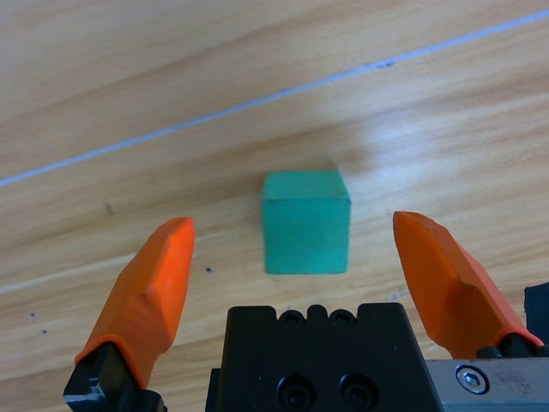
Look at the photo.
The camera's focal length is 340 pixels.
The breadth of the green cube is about 4cm.
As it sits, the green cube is 4cm tall.
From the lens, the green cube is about 15cm away.
